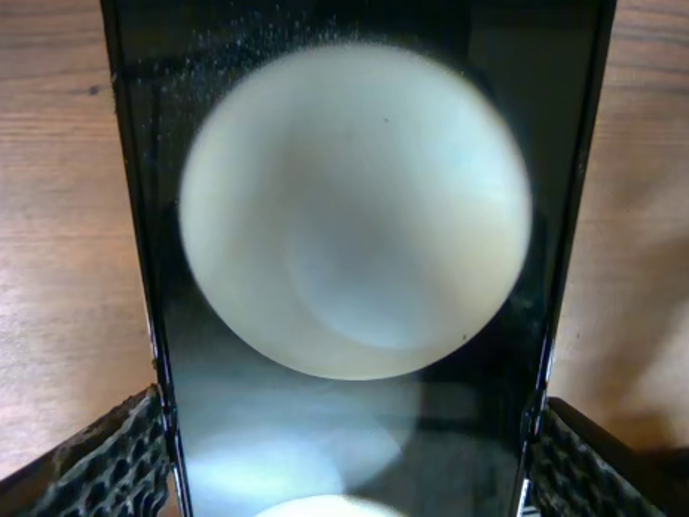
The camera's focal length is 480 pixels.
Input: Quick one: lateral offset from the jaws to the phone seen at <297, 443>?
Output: 1.2 cm left, more or less.
